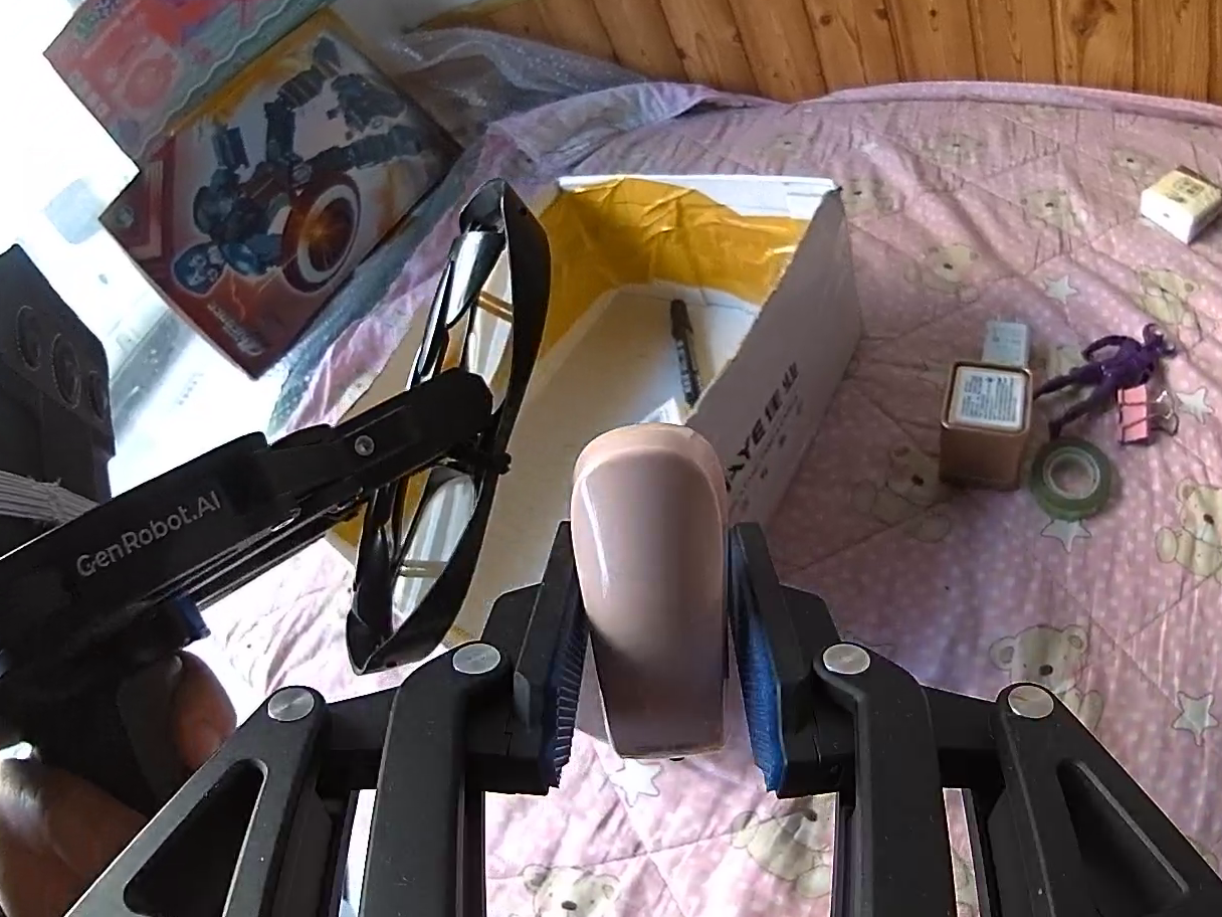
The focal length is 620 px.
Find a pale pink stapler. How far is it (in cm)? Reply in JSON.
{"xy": [646, 492], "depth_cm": 9.2}
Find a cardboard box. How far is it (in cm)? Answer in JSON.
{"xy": [758, 250], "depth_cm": 40.4}
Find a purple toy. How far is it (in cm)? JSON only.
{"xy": [1132, 364], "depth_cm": 29.5}
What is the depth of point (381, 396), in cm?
36.8
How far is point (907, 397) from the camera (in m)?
0.36
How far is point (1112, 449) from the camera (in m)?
0.28
